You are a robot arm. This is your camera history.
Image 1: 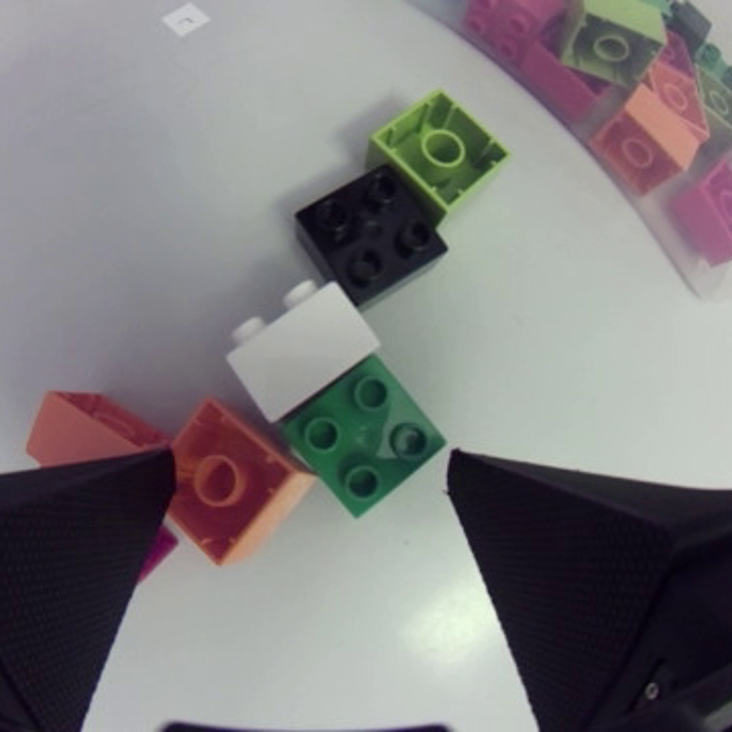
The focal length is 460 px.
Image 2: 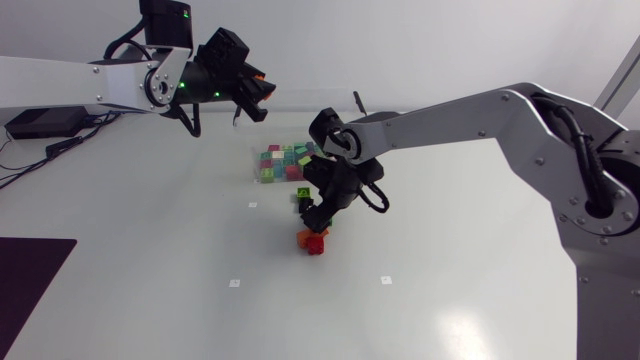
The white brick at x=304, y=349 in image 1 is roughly 2 cm across.
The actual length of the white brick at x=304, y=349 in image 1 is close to 3 cm.
